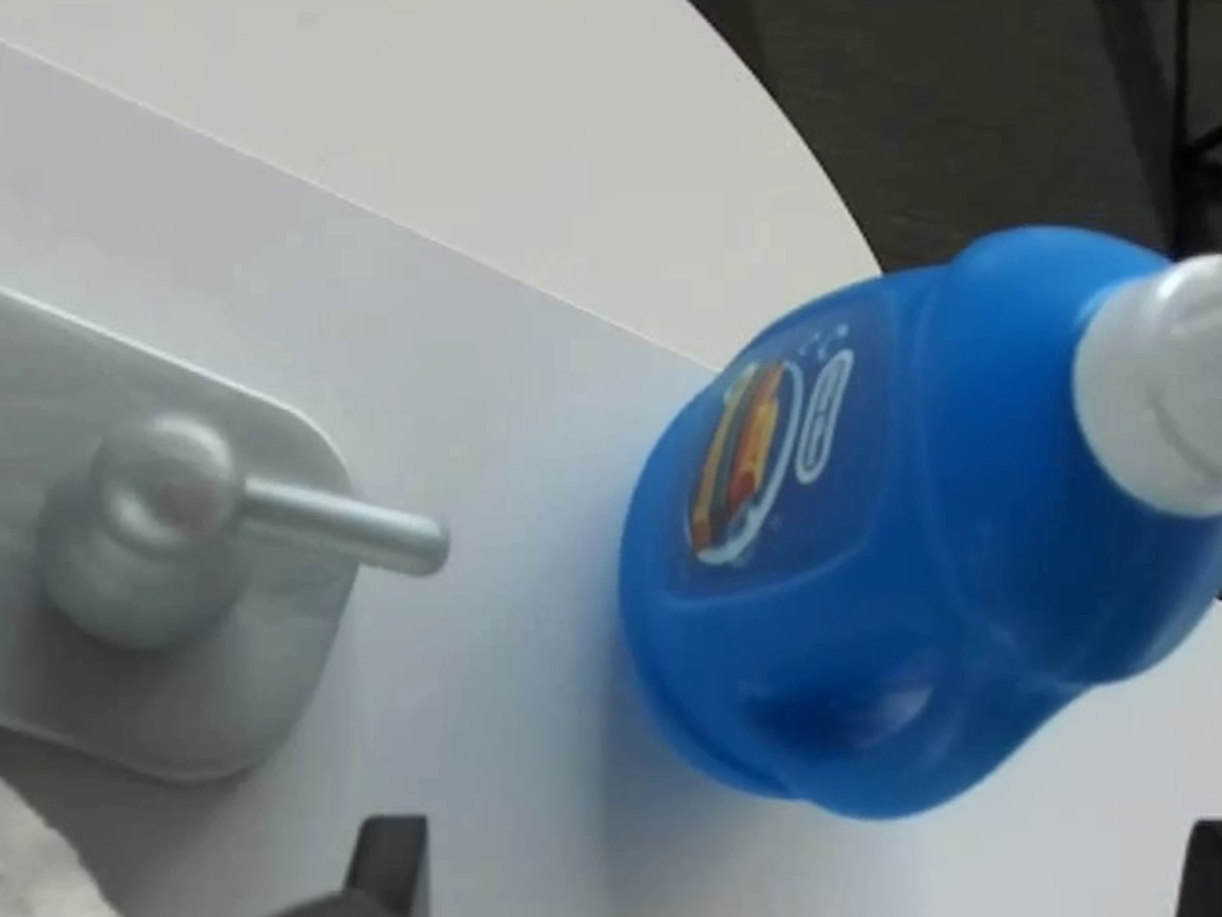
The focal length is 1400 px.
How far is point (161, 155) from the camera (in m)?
0.219
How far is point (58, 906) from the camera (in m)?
0.167
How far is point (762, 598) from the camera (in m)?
0.183
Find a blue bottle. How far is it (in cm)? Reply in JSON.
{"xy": [961, 476], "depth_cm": 15.0}
